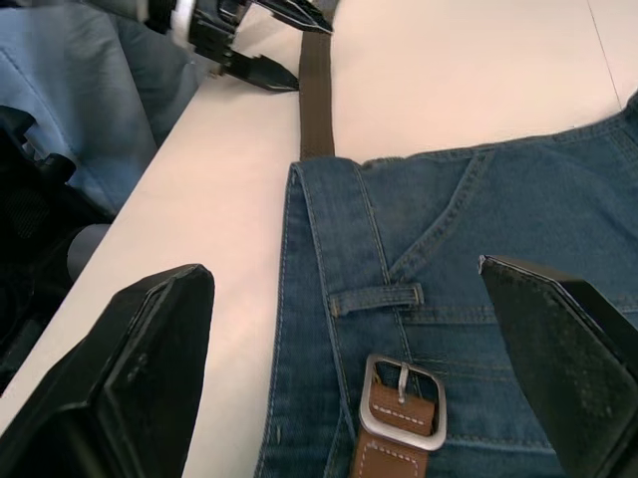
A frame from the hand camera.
**how far away is pixel (x=421, y=205) from pixel (x=67, y=145)
Answer in centimeters. Digits only.**
54.9

**Estimate how far from the lens pixel (x=577, y=156) is. Answer in centimeters. Digits only.**
29.7

**How far away from the viewer does pixel (x=320, y=113) sit? Answer in centimeters. Digits only.**
34.8

**Estimate the distance that separates pixel (x=320, y=113) and pixel (x=335, y=332). Answer in centimeters. Digits only.**
20.9

**which is deeper pixel (x=335, y=332) or pixel (x=421, y=205)**
pixel (x=421, y=205)

**Is pixel (x=496, y=306) in front of pixel (x=427, y=346), as seen from the camera?**
yes

**What's the range from the camera to pixel (x=67, y=145)? Answer in centimeters. Digits only.**
57.3

**Distance, pixel (x=427, y=346) to pixel (x=577, y=156)? Answer in centimeters. Digits only.**
20.3

